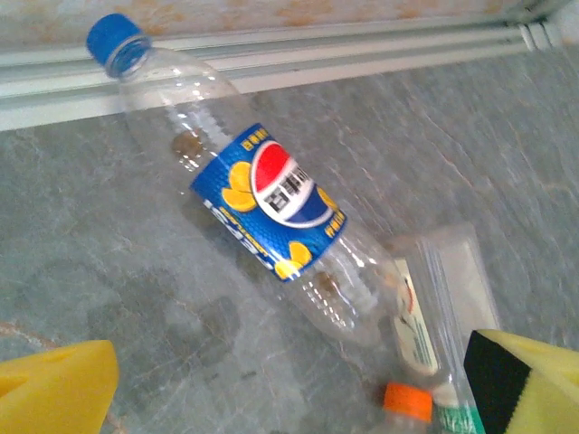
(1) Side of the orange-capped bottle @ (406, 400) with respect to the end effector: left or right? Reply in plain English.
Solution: Relative to the end effector, the orange-capped bottle @ (406, 400) falls on the right.
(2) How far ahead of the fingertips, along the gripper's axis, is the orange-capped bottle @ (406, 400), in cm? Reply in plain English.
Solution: Ignoring sideways offset, the orange-capped bottle @ (406, 400) is ahead of the fingertips along the gripper's pointing direction by 8.7 cm.
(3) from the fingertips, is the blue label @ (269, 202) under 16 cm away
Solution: Yes.
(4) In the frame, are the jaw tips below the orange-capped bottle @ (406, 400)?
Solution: No.
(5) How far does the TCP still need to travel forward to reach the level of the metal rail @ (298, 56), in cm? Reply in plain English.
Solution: The forward distance from the fingertips along the approach axis to the metal rail @ (298, 56) is 26.2 cm.
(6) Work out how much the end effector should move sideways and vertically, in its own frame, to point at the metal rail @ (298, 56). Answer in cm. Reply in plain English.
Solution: To line the gripper up with the metal rail @ (298, 56) in its own frame, it should move 0.7 cm to the right and 6.4 cm up.
